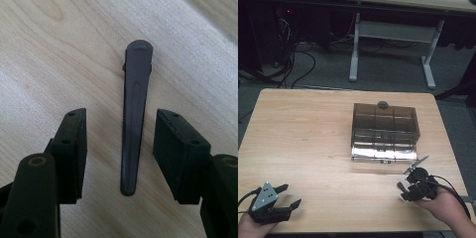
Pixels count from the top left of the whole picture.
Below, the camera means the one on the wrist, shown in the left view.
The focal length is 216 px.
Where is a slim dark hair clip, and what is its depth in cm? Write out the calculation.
Position in the image: (135, 94)
Opposite edges: (125, 195), (140, 39)
Apparent span = sqrt((140 - 125)**2 + (195 - 39)**2) = 157 px
Real span ~ 7.9 cm
Distance = focal length * real span / apparent span = 216 * 7.9 / 157 = 10.9 cm
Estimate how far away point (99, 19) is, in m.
0.113
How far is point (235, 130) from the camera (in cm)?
11.0
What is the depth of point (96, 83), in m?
0.115
